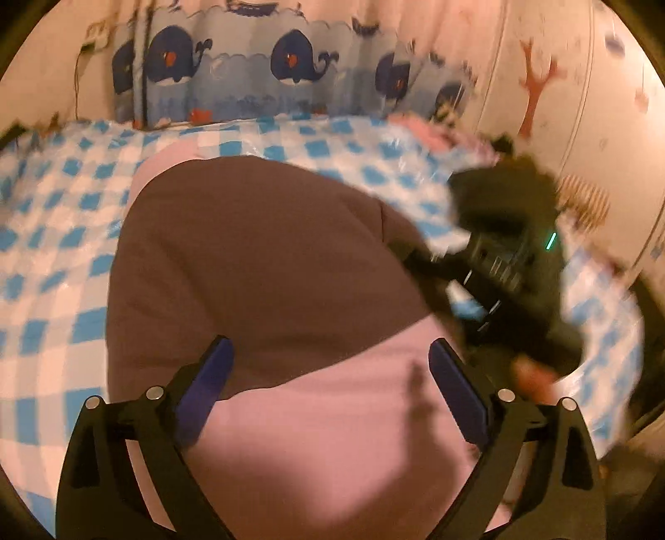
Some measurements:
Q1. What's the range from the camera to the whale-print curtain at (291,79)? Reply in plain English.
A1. The z-distance from the camera to the whale-print curtain at (291,79) is 755 millimeters.

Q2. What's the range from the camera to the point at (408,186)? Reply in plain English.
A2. The camera is separated from the point at (408,186) by 616 millimeters.

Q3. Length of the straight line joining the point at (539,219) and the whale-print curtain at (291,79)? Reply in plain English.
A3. The straight-line distance between the point at (539,219) and the whale-print curtain at (291,79) is 920 millimeters.

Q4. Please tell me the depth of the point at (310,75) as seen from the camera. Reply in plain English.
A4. The depth at the point at (310,75) is 780 millimeters.

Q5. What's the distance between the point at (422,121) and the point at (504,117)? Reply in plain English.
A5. The segment joining the point at (422,121) and the point at (504,117) has a length of 717 millimeters.

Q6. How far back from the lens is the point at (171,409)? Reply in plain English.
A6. From the viewpoint of this photo, the point at (171,409) is 61 millimeters away.

